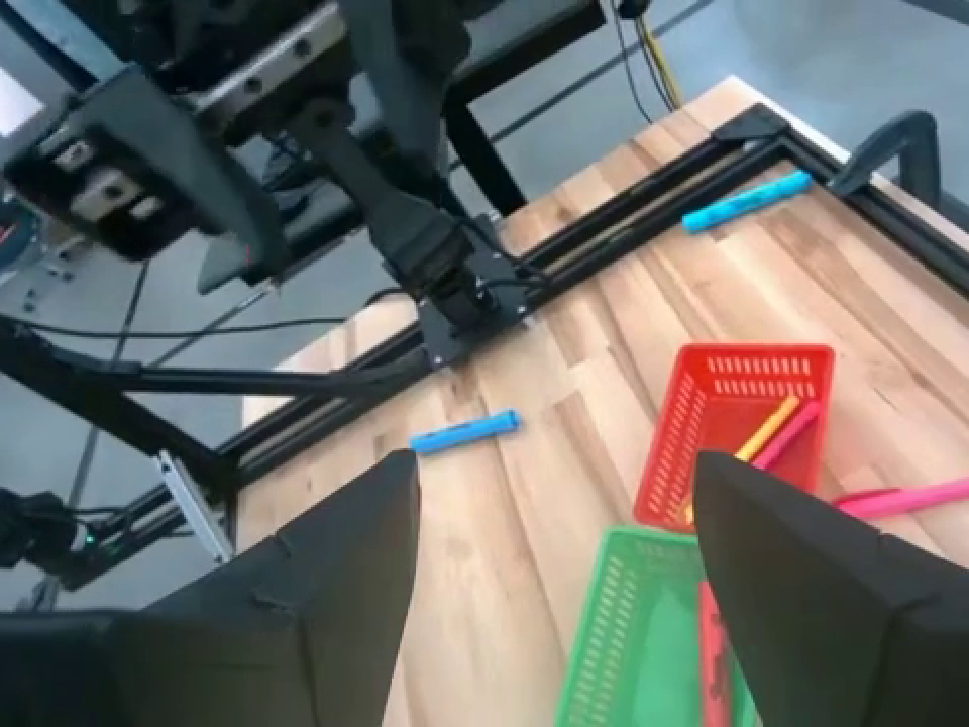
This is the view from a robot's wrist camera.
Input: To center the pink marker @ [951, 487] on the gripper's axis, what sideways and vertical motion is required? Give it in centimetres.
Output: 28.0 centimetres to the right, then 16.2 centimetres down
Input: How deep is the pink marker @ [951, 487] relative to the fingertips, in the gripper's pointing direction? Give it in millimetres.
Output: roughly 266 millimetres
